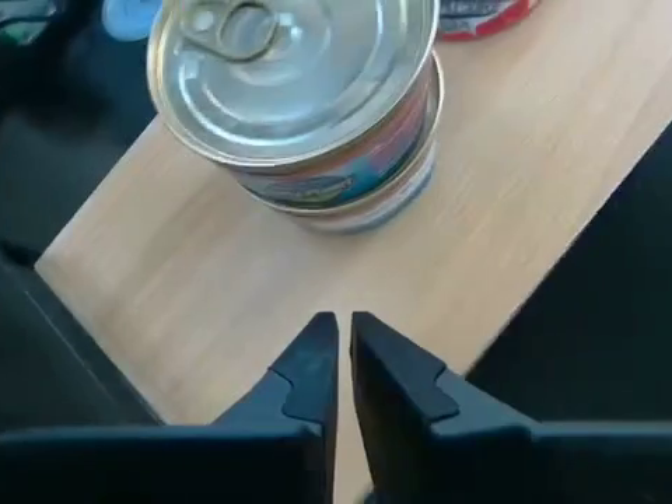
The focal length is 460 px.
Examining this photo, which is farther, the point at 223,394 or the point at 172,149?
the point at 172,149

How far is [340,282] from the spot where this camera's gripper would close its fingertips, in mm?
82

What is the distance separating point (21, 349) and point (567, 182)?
0.45m

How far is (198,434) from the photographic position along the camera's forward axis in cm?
3.3

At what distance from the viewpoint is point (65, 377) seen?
1.229 feet

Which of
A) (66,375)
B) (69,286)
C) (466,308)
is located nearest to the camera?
(466,308)

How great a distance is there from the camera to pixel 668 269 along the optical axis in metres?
0.27

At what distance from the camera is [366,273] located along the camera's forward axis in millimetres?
190

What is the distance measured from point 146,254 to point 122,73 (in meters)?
0.31

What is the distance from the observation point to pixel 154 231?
0.22 meters

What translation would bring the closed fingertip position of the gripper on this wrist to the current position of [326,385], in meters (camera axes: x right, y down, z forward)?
(-0.004, 0.002, -0.040)

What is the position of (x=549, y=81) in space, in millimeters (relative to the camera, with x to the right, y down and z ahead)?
(88, -71, 194)

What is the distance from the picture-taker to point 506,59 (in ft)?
0.66

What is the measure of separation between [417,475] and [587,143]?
16.8 centimetres

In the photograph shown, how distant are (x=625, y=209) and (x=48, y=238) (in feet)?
1.53

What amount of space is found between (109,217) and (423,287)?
6.30 inches

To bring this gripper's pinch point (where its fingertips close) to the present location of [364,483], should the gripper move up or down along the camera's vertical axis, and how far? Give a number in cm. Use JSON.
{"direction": "down", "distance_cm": 6.9}

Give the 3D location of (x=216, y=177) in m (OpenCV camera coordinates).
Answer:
(-0.058, -0.036, 0.217)

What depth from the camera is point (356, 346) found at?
0.09 m

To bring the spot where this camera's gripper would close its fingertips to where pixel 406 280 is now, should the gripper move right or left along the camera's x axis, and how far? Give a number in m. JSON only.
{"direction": "right", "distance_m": 0.026}

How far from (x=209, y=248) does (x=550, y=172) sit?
0.15 metres

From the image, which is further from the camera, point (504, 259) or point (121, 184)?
point (121, 184)

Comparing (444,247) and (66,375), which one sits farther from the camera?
(66,375)

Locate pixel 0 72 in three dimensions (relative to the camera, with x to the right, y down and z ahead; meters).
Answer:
(-0.351, -0.189, 0.446)

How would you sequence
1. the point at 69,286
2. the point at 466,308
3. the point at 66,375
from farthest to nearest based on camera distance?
the point at 66,375, the point at 69,286, the point at 466,308

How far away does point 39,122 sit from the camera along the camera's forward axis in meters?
0.45

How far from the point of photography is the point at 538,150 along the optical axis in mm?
188
